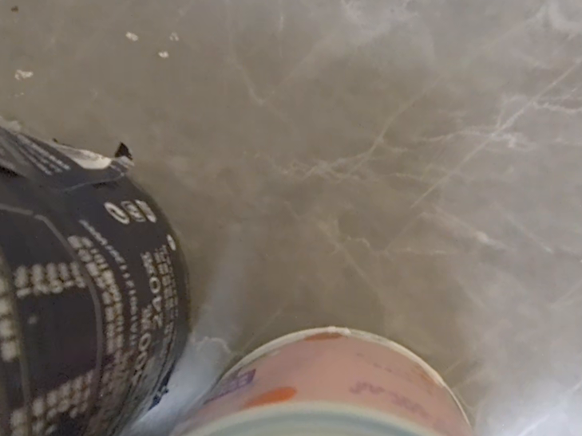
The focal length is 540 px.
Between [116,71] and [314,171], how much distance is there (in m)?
0.055

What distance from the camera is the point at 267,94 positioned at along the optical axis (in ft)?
0.455

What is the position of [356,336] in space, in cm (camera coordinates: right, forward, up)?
(1.7, 13.0, -2.8)

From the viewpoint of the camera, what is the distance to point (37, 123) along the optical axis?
145 mm

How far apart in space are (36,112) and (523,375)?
0.454 ft

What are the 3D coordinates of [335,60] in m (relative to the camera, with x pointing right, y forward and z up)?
(0.012, 0.137, 0.036)

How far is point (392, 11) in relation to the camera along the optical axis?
0.136m

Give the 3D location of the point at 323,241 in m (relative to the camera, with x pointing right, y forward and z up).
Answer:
(0.009, 0.136, -0.006)

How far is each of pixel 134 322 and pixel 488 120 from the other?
94 millimetres

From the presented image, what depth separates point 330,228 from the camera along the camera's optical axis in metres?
0.136

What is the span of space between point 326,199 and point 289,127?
1.9cm

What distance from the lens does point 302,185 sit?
13.7cm

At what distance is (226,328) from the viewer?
0.453 feet

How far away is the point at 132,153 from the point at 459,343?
0.094 m

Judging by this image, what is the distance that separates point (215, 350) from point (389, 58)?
82mm

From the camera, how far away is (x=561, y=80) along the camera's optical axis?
0.131 meters

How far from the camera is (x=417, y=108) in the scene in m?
0.134

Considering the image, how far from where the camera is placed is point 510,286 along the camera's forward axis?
0.131 meters
